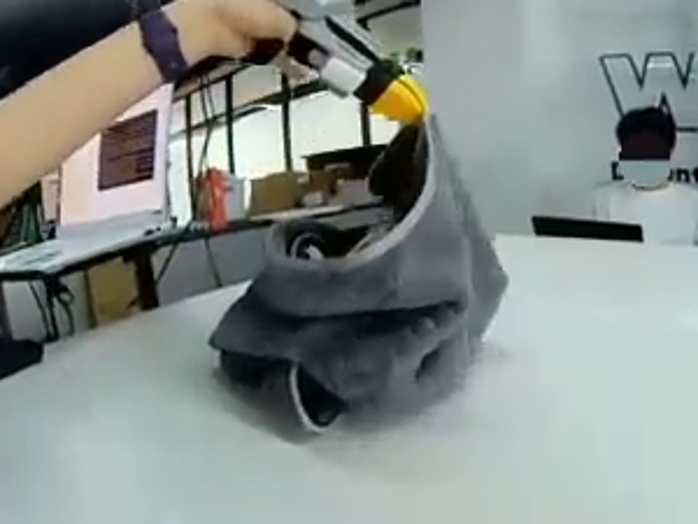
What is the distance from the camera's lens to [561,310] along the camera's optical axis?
53.9 cm

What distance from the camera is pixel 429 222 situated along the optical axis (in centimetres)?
31.0

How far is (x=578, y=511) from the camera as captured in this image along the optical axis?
201mm

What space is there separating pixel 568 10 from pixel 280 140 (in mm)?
3223

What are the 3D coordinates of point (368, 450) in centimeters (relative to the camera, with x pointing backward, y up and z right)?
(-29.5, -11.9, 0.9)

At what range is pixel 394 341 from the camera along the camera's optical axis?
316mm

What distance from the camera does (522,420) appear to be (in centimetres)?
30.5

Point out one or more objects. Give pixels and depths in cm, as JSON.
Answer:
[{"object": "dark wristband", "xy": [159, 47], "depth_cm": 34.3}]

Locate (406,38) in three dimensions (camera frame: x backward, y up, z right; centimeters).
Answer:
(-403.9, 199.3, 41.6)

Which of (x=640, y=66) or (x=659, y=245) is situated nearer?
(x=659, y=245)

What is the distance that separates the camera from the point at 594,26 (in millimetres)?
2813

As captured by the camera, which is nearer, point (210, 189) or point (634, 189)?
point (634, 189)

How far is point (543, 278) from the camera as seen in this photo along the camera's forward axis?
722 mm

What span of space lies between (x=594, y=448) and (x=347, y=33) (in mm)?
368

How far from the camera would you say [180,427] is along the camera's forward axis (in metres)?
0.35

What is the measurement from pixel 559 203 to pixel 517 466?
327.0cm

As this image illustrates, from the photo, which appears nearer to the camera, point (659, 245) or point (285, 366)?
point (285, 366)

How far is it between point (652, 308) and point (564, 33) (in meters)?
3.16
